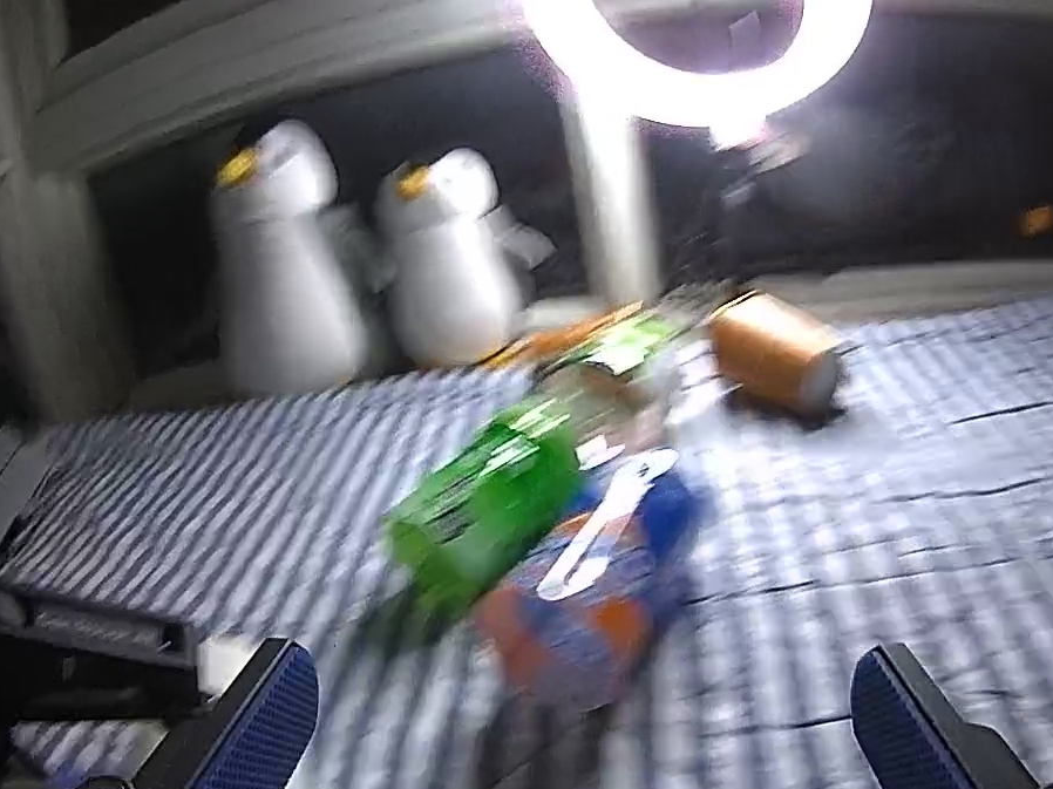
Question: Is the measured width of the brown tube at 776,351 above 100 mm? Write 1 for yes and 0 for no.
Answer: 0

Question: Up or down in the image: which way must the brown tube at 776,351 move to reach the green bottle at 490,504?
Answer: down

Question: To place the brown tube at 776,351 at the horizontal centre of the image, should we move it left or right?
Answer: left

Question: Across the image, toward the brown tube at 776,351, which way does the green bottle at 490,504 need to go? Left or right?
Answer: right

